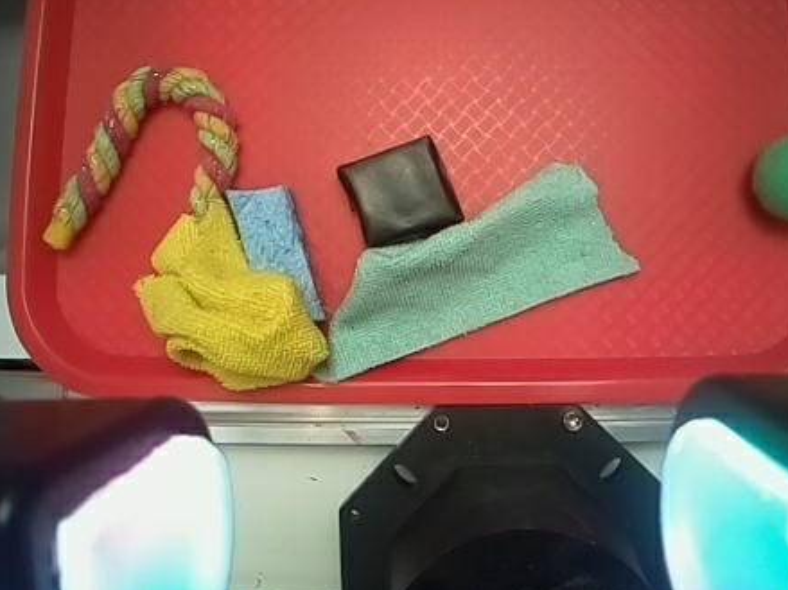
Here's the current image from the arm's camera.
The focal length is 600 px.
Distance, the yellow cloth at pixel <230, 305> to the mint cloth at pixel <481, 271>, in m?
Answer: 0.12 m
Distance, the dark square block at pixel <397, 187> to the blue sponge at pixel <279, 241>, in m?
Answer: 0.06 m
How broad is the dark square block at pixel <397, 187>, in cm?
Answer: 5 cm
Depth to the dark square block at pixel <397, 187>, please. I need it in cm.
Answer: 29 cm
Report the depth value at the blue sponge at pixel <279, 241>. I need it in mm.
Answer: 284 mm
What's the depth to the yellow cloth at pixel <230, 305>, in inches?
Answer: 11 in
